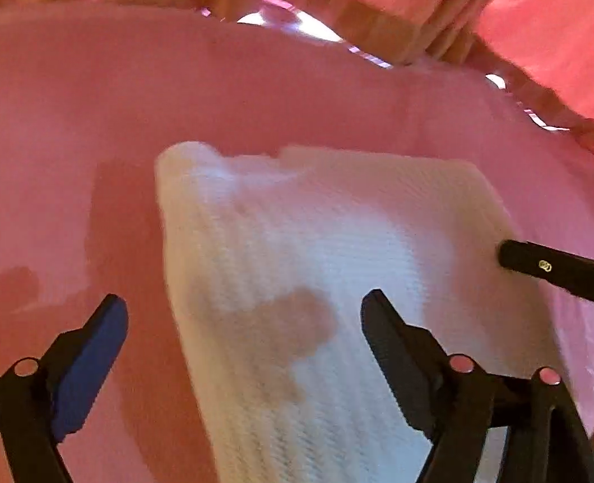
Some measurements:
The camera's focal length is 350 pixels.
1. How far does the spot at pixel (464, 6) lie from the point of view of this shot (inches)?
approx. 12.8 inches
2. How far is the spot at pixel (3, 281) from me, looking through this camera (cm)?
approx. 13.6 centimetres
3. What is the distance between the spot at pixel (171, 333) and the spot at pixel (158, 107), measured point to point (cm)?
approx. 16.9 centimetres
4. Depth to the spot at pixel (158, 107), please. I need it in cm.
approx. 23.3 centimetres
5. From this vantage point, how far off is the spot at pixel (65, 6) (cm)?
approx. 23.3 centimetres
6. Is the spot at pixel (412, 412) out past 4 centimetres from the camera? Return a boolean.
true
